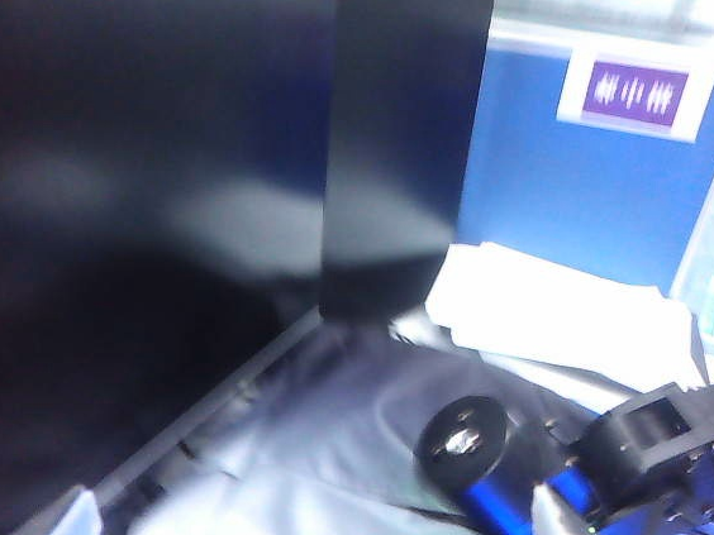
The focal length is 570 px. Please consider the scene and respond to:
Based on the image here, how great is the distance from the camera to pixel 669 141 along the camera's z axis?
787mm

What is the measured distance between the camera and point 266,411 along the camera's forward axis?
53.0cm

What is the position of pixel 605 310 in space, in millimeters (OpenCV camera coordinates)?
(344, 60, 791)

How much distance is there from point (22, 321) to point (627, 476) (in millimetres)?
344

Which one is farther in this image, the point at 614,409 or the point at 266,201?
the point at 266,201

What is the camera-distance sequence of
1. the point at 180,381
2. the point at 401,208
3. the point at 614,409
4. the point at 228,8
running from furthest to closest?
the point at 401,208 > the point at 180,381 > the point at 228,8 > the point at 614,409

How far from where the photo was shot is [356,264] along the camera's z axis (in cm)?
70.9

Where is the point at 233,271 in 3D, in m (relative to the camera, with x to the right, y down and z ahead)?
(-0.111, 0.003, 0.520)

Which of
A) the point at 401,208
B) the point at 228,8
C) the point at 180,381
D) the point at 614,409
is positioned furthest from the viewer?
the point at 401,208

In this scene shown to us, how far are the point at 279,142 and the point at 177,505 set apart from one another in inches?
12.38

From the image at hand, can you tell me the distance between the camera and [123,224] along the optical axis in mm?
390

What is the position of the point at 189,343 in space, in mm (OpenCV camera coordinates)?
(-144, 65, 498)

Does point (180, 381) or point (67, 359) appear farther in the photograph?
point (180, 381)

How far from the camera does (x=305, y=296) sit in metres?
0.650

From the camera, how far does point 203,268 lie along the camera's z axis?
0.481 meters

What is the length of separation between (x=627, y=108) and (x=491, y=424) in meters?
0.649

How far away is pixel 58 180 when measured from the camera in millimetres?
337

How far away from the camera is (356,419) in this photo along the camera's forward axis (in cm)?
50.4

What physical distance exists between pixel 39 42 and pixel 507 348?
583mm

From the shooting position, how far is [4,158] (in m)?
0.304

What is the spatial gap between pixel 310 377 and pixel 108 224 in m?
0.248

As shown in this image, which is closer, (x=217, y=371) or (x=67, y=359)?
(x=67, y=359)

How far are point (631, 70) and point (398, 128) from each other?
0.355 m
